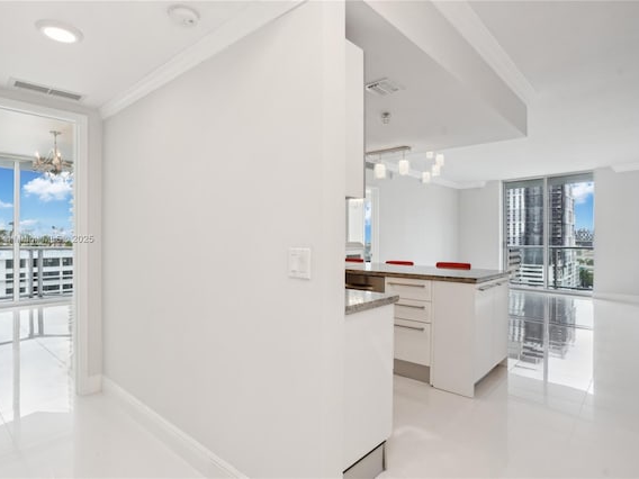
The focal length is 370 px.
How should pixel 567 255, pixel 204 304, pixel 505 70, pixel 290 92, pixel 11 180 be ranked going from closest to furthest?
pixel 290 92, pixel 204 304, pixel 505 70, pixel 11 180, pixel 567 255

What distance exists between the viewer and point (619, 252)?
7.64m

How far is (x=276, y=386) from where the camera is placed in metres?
1.66

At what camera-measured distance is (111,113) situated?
112 inches

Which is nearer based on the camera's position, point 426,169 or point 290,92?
point 290,92

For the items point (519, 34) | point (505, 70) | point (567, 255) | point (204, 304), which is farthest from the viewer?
point (567, 255)

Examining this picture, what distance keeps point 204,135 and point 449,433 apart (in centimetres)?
237

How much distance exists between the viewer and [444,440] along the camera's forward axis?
230 centimetres

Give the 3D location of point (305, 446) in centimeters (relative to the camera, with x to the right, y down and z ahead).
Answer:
(-6, 87, 154)

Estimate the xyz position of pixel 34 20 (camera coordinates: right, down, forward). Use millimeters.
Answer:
(-1452, -1113, 1834)

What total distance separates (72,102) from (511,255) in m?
9.73

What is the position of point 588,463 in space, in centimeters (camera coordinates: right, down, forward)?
(148, 123, 207)

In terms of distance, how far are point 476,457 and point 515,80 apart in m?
3.06

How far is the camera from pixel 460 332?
2.98 meters

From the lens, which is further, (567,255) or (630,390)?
(567,255)

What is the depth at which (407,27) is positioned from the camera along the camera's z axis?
78.2 inches

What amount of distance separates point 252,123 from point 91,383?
2.59 meters

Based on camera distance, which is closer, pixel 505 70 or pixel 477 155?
pixel 505 70

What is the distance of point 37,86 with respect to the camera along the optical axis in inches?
100

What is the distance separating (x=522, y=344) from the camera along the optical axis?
437 centimetres

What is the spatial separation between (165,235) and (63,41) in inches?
47.2

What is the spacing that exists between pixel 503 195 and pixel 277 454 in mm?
9629

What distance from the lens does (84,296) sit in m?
2.93
